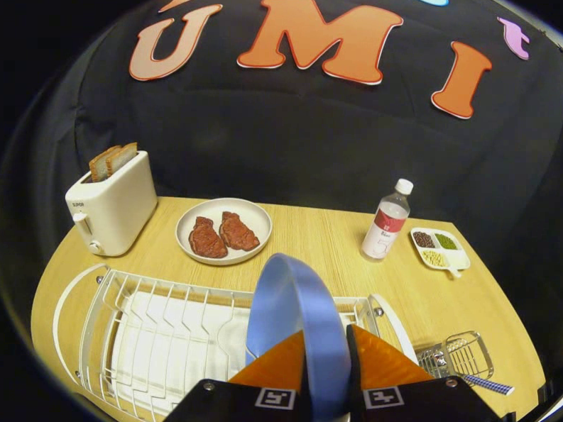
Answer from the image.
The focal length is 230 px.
Input: which of point (241, 325) and the light wooden table @ (321, 242) does the camera see from farther away
Answer in a sentence.
Output: It would be the light wooden table @ (321, 242).
Input: Less than 20 cm from the camera: is that where point (353, 284) is? (Y/N)
Output: N.
Input: For this image, determine the depth of the red label @ (387, 221). Round it. Tell me briefly.
Output: Estimated at 36 cm.
Input: From the viewpoint of this shot, is point (458, 238) under 120 cm away? (Y/N)
Output: Y.
